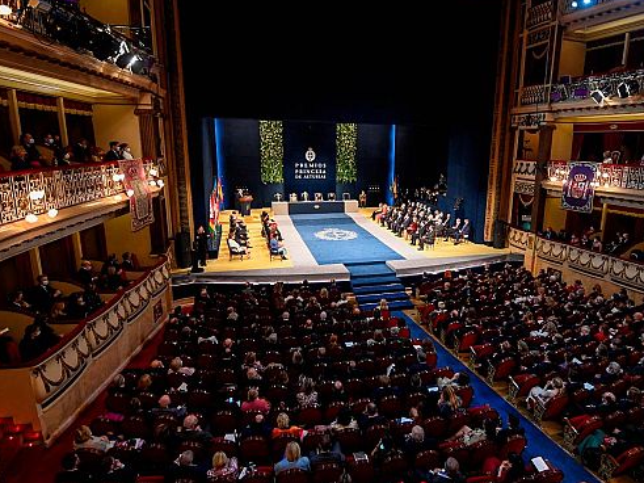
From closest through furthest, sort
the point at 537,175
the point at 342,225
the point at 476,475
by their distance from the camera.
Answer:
the point at 476,475 < the point at 537,175 < the point at 342,225

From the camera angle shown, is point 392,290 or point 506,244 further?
point 506,244

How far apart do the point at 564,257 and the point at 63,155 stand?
17.4 m

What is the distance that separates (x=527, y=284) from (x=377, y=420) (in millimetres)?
10234

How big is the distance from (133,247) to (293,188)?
16.0 m

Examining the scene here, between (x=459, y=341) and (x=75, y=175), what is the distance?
396 inches

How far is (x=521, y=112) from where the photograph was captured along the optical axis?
67.5ft

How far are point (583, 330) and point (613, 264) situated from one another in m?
6.05

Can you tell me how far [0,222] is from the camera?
8.54 meters

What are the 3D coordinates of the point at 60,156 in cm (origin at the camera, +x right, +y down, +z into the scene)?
(-605, -199, 1181)

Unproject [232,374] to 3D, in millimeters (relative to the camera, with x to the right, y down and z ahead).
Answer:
(-1778, 2733, 9891)

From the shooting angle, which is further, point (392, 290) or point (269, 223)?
point (269, 223)

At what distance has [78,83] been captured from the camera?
11.1 metres

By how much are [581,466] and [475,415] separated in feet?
6.93

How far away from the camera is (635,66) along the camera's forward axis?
16742 mm

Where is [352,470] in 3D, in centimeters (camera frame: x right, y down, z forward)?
(47, 337, 689)

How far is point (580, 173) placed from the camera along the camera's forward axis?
17114mm

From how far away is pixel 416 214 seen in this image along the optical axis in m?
23.8

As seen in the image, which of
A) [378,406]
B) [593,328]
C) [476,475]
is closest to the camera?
[476,475]

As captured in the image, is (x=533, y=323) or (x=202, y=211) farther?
(x=202, y=211)

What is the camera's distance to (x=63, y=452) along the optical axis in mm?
8708

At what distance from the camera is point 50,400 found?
8952 mm

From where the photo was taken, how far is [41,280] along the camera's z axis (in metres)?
11.4
